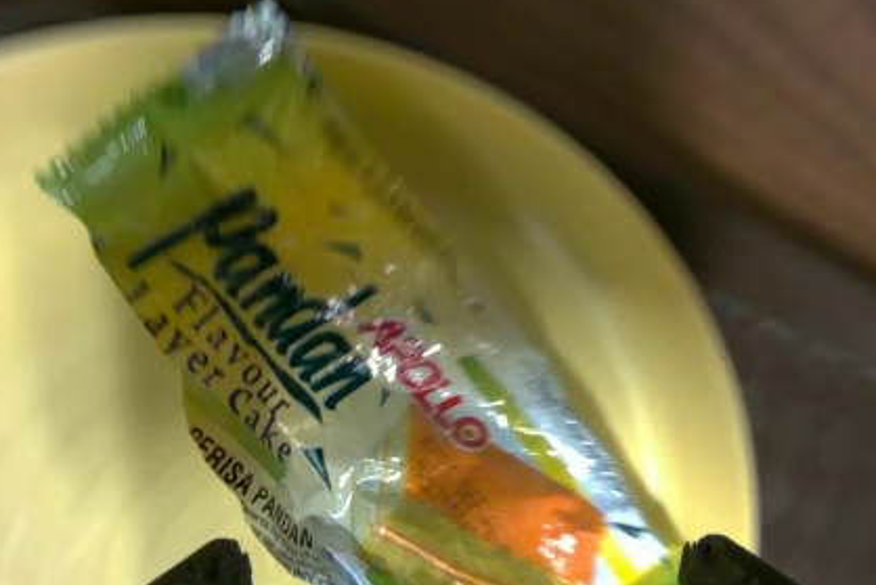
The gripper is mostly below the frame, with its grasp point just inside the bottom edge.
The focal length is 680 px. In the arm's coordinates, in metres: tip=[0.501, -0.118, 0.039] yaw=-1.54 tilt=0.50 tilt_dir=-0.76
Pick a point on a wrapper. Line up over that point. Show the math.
Wrapper: pixel (411, 466)
Going straight down, the gripper lands at: (400, 507)
Error right in the image: about 0.002 m
Error up in the image: about 0.007 m
Image right, in the arm's axes = (cos(yaw), sin(yaw)) = (cos(-1.54), sin(-1.54)) = (0.031, -1.000)
Image up, in the arm's axes = (-sin(yaw), cos(yaw)) = (1.000, 0.031)
Move = error right * image right + error up * image up = 0.002 * (0.031, -1.000) + 0.007 * (1.000, 0.031) = (0.007, -0.002) m
Goal = tip + move = (0.501, -0.118) + (0.007, -0.002) = (0.508, -0.120) m
Distance to move = sqrt(0.007^2 + (-0.002)^2) = 0.007 m
Lined up to begin with (within 0.02 m)? 0.007 < 0.02, so yes
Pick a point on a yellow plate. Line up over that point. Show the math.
Yellow plate: pixel (3, 489)
Going straight down, the gripper lands at: (400, 507)
Error right in the image: about -0.063 m
Error up in the image: about 0.006 m
Image right, in the arm's axes = (cos(yaw), sin(yaw)) = (cos(-1.54), sin(-1.54)) = (0.031, -1.000)
Image up, in the arm's axes = (-sin(yaw), cos(yaw)) = (1.000, 0.031)
Move = error right * image right + error up * image up = -0.063 * (0.031, -1.000) + 0.006 * (1.000, 0.031) = (0.004, 0.063) m
Goal = tip + move = (0.501, -0.118) + (0.004, 0.063) = (0.505, -0.055) m
Distance to move = sqrt(0.004^2 + 0.063^2) = 0.063 m
Lined up to begin with (within 0.02 m)? 0.063 >= 0.02, so no
